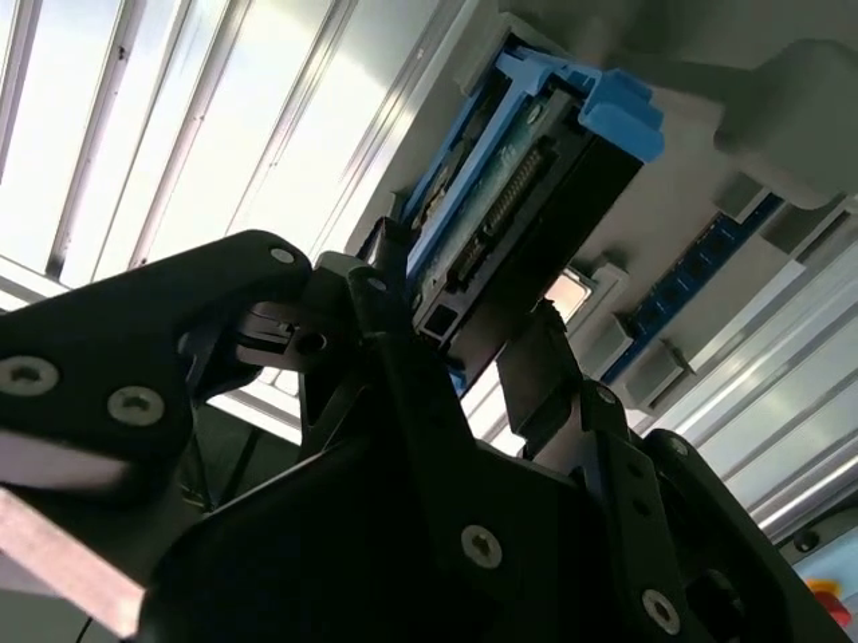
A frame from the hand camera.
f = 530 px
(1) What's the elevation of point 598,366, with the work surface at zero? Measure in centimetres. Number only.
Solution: 2.8
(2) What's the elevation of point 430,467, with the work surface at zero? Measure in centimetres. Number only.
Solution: 22.0
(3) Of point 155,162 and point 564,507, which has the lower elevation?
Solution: point 155,162
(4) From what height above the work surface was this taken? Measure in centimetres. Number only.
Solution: 27.2
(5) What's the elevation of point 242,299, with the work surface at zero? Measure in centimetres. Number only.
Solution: 19.2
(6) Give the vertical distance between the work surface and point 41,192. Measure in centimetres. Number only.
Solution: 0.0
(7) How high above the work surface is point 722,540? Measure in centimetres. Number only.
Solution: 20.6
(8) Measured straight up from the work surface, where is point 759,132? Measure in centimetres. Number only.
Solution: 14.5
